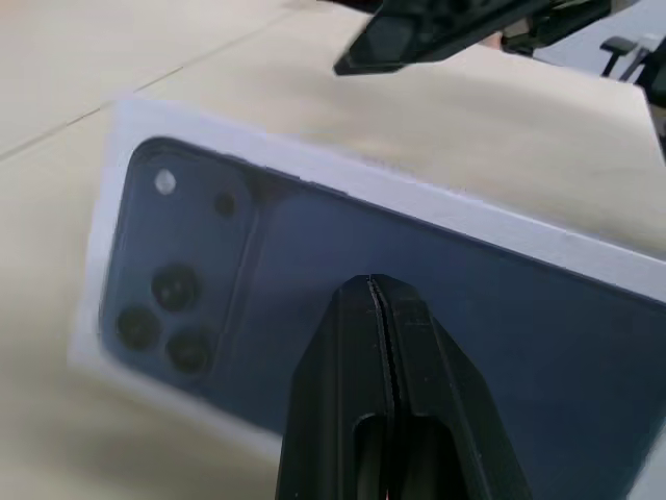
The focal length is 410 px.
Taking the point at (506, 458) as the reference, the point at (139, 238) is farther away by 58 millimeters.
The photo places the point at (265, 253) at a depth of 107 millimeters.
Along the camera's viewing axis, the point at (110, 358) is 116 millimeters out.
